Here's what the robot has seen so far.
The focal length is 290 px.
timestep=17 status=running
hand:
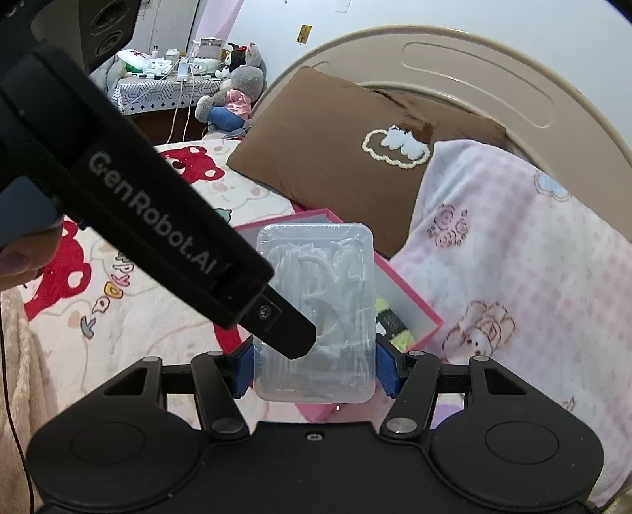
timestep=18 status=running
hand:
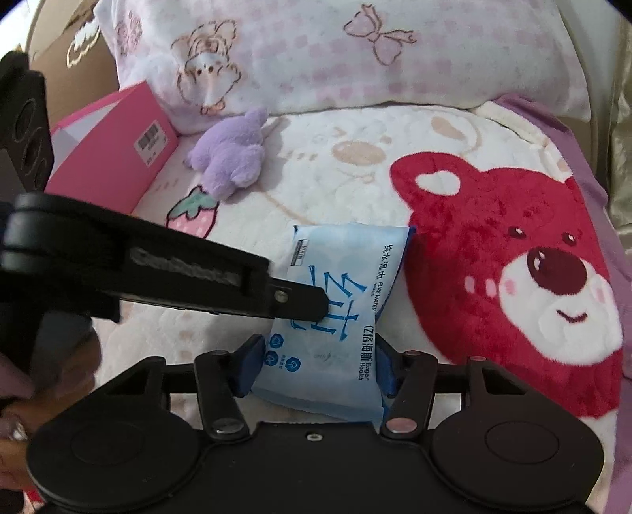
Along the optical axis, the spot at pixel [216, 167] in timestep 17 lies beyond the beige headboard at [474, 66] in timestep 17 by 33 centimeters.
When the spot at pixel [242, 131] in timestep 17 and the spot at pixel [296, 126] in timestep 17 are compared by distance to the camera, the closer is the spot at pixel [296, 126] in timestep 17.
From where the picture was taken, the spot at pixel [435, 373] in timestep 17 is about 8 centimeters away.
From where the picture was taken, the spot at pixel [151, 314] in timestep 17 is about 40 centimeters away.
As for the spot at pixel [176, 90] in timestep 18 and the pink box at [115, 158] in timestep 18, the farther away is the spot at pixel [176, 90] in timestep 18.
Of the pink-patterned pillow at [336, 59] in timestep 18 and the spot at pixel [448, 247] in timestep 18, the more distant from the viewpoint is the pink-patterned pillow at [336, 59] in timestep 18.
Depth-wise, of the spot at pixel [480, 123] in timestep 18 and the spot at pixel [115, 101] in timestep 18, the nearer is the spot at pixel [480, 123] in timestep 18.
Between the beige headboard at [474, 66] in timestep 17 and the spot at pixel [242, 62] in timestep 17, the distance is 114 centimeters.
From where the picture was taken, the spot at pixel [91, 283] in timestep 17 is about 39 centimeters away.
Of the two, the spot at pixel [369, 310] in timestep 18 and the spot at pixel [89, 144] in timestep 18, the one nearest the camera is the spot at pixel [369, 310] in timestep 18.
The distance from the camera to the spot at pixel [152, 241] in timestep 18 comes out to 7 centimeters.
